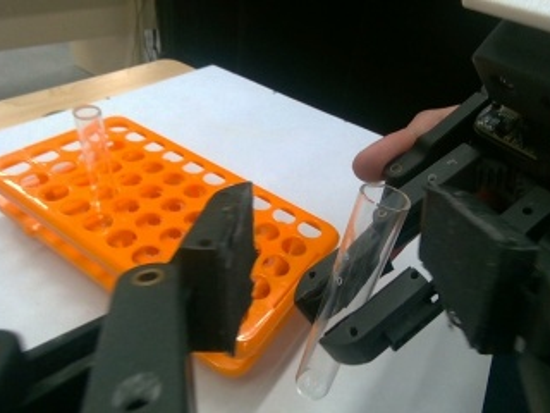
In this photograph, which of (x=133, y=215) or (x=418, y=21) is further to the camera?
(x=418, y=21)

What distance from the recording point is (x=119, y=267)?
229 mm

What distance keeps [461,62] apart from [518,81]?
933mm

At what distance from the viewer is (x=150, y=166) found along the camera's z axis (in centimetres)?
31.0

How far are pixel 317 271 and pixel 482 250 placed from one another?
0.236ft

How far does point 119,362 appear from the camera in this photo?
0.054m

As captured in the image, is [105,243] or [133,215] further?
[133,215]

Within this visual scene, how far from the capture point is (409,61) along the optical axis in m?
0.985

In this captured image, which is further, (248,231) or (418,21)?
(418,21)

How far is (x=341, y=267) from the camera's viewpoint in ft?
0.378

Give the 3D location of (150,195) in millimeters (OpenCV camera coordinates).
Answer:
(-94, -8, 289)

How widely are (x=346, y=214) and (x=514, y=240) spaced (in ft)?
0.988

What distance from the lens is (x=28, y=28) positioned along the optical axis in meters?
1.419

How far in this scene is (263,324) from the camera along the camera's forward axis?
20.8cm

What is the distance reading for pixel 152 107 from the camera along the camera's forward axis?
481 millimetres

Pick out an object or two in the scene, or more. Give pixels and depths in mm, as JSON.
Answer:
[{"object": "orange rack", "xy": [150, 233], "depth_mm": 251}]

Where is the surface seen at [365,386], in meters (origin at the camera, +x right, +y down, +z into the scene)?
(0.058, 0.116, 0.236)

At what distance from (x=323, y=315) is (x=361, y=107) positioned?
109.4 centimetres
